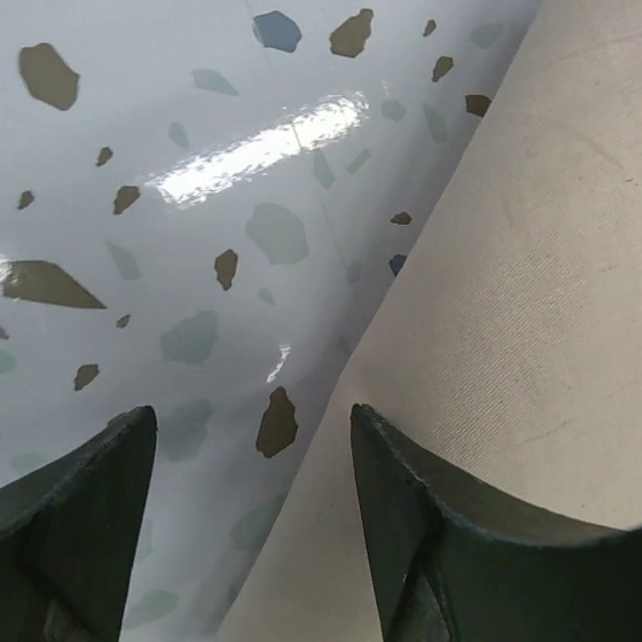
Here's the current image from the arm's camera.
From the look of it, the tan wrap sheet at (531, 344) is 13.6 cm from the camera.
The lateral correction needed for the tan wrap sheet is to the right.
